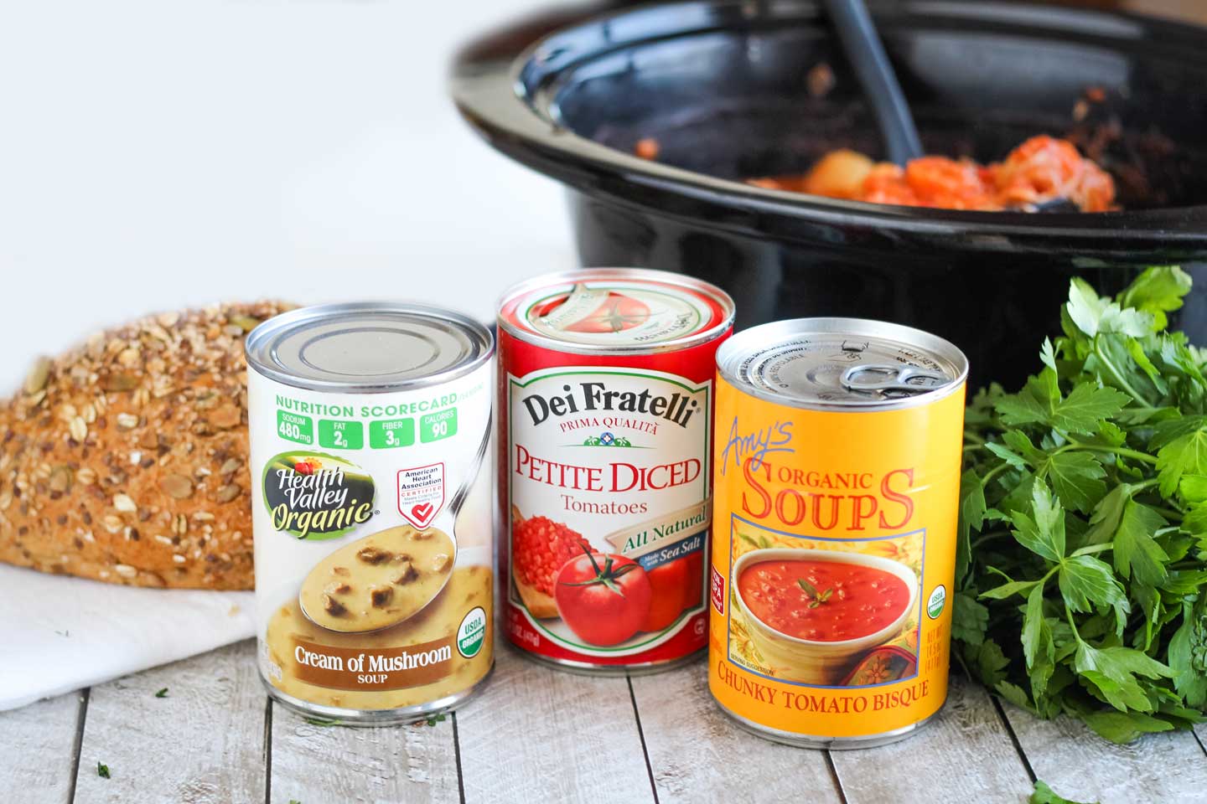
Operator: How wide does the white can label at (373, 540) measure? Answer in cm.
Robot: 7.1 centimetres
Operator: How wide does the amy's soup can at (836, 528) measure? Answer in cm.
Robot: 7.1 centimetres
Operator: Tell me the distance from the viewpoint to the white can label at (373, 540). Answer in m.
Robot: 0.639 metres
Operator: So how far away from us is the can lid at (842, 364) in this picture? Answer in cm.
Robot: 64.2 centimetres
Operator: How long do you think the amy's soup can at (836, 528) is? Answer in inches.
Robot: 5.0 inches
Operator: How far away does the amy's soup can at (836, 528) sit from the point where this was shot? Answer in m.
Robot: 0.623 metres
